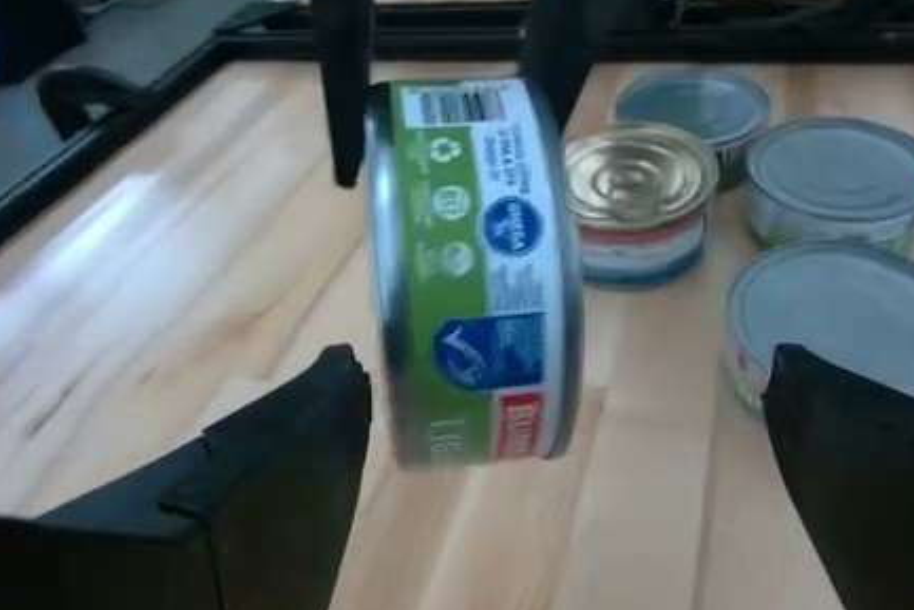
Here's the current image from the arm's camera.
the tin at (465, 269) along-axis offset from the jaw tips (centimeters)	1
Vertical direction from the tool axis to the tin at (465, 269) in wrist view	up
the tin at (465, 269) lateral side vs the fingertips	left
